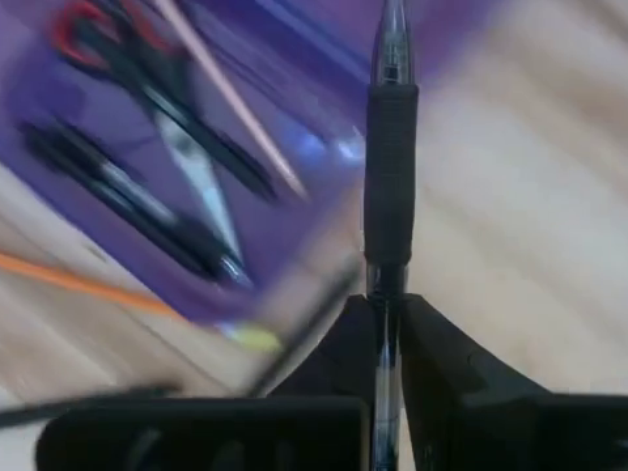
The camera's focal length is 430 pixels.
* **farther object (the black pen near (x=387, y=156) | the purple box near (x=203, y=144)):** the purple box
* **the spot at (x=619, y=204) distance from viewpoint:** 0.210 m
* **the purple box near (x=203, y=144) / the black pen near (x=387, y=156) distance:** 0.165 m
